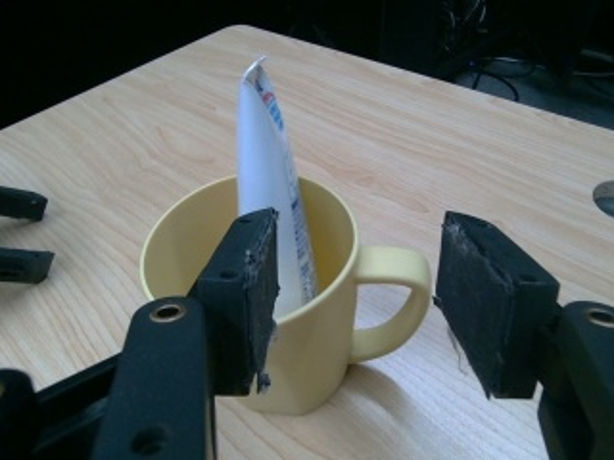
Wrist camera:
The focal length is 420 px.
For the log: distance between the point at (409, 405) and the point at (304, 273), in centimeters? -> ~9.9 centimeters
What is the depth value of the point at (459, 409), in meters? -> ~0.208 meters
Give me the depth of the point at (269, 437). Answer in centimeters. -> ~21.1 centimeters
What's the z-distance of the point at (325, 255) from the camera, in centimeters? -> ~20.2 centimeters
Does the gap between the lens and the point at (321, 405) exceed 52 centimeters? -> nope
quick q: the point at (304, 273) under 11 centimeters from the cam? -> nope
